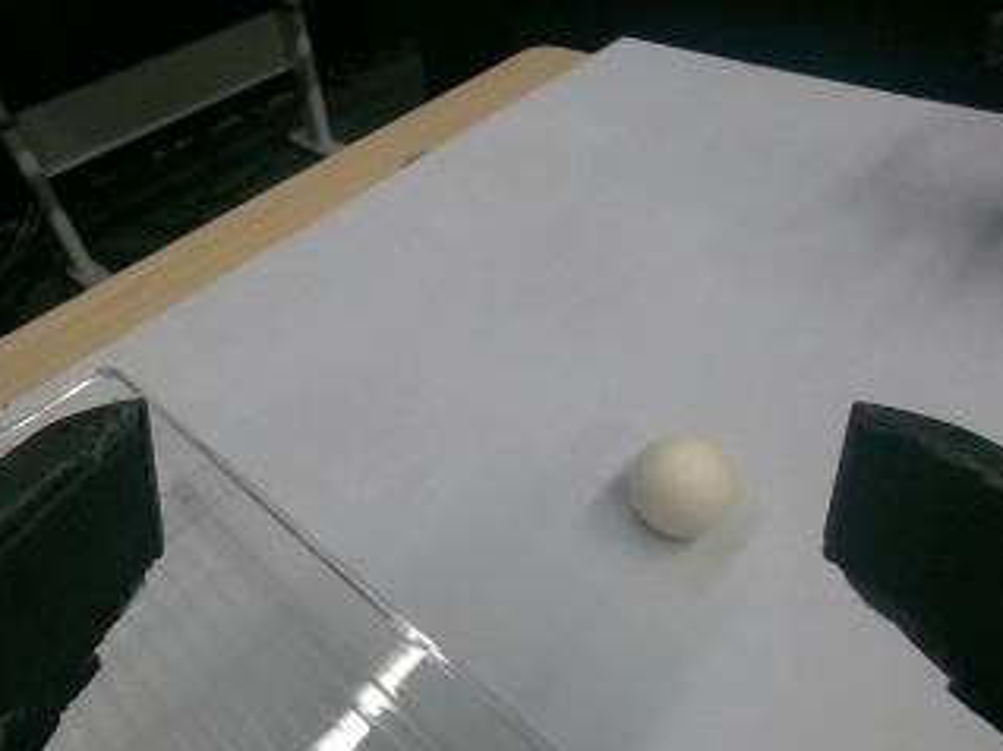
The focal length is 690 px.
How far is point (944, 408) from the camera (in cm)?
31.3
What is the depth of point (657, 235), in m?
0.427
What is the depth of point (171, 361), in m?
0.392
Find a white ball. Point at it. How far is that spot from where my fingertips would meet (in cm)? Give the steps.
Where the fingertips would meet: at (490, 424), depth ≈ 11.4 cm
White ball: at (679, 481), depth ≈ 25.9 cm
Ahead = object depth - fingertip depth = 25.9 - 11.4 = 14.5 cm
Right of the fingertips ≈ 8.4 cm
Down from the fingertips ≈ 3.1 cm
Straight-line distance = √(ahead² + right² + down²) = √(14.5² + 8.4² + 3.1²) = 17.0 cm
